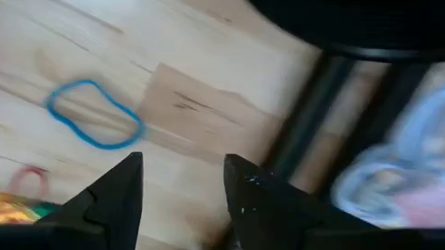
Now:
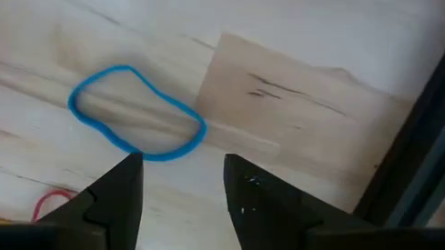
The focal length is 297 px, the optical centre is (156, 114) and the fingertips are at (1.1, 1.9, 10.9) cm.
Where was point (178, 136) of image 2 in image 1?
[124, 133]
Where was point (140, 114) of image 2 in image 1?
[98, 115]
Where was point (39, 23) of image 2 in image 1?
[28, 44]
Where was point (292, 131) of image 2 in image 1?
[204, 134]
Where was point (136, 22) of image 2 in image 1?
[99, 50]
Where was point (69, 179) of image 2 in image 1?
[40, 160]
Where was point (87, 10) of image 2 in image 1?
[65, 39]
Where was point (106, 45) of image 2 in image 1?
[77, 65]
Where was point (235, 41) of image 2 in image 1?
[167, 69]
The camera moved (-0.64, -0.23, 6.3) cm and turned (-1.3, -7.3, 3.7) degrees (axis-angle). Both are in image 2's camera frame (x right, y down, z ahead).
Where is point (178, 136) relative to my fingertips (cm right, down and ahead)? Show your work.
In image 1: (124, 133)
Lens distortion: small, but the shift is too small to rely on once the turn is undone
Estimated depth ≈ 15.6 cm
Right of the camera = (x − centre x) × depth ÷ focal length = (178 − 156) × 15.6 ÷ 297 = 1.2 cm
Down from the camera = (y − centre y) × depth ÷ focal length = (136 − 114) × 15.6 ÷ 297 = 1.2 cm
From the fingertips = (right, down, depth) − fingertips = (1.2, 1.2, 15.6) − (1.1, 1.9, 10.9) = (0.1, -0.7, 4.7) cm
Would closing now pinch that exact spot? no
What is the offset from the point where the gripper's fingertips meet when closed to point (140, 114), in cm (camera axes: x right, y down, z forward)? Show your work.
In image 1: (98, 115)
Lens distortion: small
Without the rotation = (98, 115) rotated by (1.3, 7.3, -3.7) degrees = (136, 111)
Shift in x = 136 − 140 = -4 px, too small to triangulate
Estimated depth ≈ 15.4 cm
Right of the camera = (x − centre x) × depth ÷ focal length = (140 − 156) × 15.4 ÷ 297 = -0.8 cm
Down from the camera = (y − centre y) × depth ÷ focal length = (114 − 114) × 15.4 ÷ 297 = 0.0 cm
From the fingertips = (right, down, depth) − fingertips = (-0.8, 0.0, 15.4) − (1.1, 1.9, 10.9) = (-1.9, -1.9, 4.5) cm
Would closing now pinch that exact spot? no
